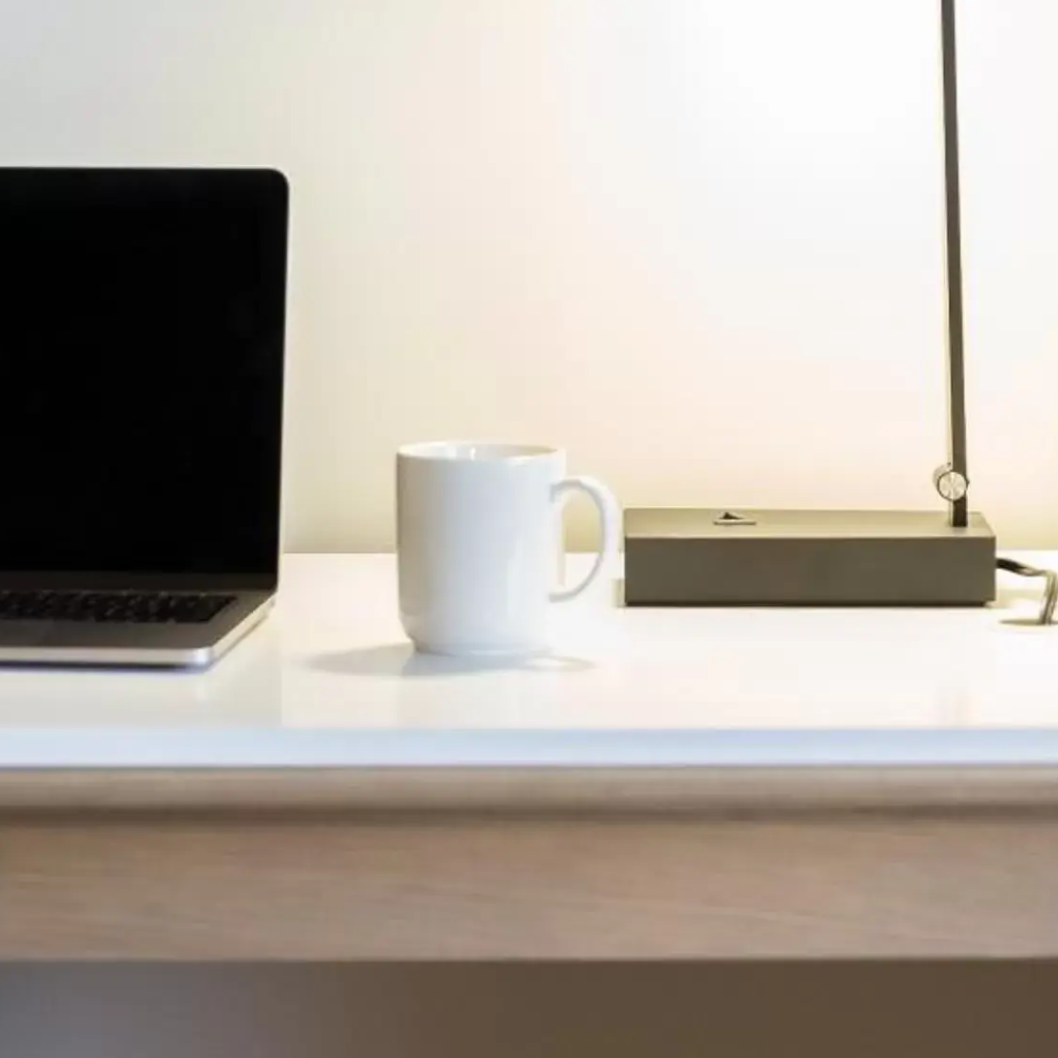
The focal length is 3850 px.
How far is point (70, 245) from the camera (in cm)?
194.0
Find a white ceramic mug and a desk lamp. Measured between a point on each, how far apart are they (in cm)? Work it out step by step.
White ceramic mug: at (490, 546), depth ≈ 173.5 cm
Desk lamp: at (846, 538), depth ≈ 187.4 cm
Offset across the image ≈ 18.5 cm
Depth offset = 187.4 - 173.5 = 13.9 cm
Straight-line distance = √(offset across the image² + depth offset²) = √(18.5² + 13.9²) = 23.1 cm
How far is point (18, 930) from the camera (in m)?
1.621
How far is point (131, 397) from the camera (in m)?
1.920
